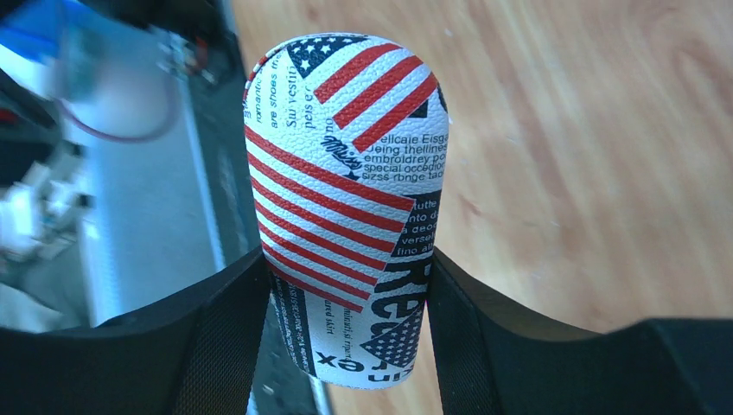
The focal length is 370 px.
1. Tell me the distance from the camera to point (713, 315).
213 millimeters
2. What's the range from the camera to point (325, 399)?
389 millimeters
3. Is point (656, 172) more than 180 millimeters from where the picture was taken? (Y/N)
Y
4. What's the z-distance of point (509, 239) from the camera?
279 millimeters
5. Compared with point (432, 319), is point (579, 21) closer to the camera? (Y/N)
N
6. What's the z-distance of point (289, 127) from the camera?
97 millimeters
